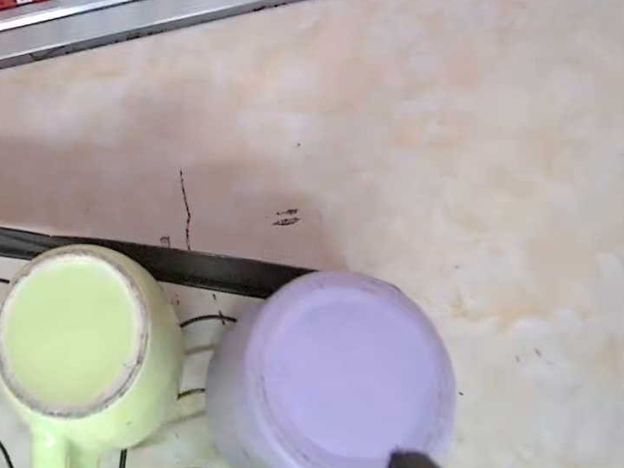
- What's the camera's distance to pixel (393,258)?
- 37.2 cm
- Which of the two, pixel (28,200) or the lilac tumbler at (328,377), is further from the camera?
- pixel (28,200)
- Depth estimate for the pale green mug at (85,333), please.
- 20.5 cm
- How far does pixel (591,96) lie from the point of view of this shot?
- 43.2 cm
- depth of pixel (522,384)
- 36.9 cm
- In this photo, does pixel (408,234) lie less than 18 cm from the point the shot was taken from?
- no
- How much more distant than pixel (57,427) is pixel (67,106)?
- 15.6 cm
